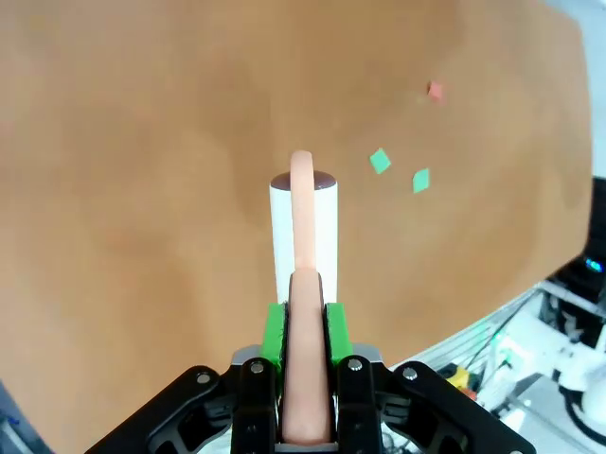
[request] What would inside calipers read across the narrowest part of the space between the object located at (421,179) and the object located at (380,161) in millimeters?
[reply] 42 mm
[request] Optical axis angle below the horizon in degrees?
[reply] 64 degrees
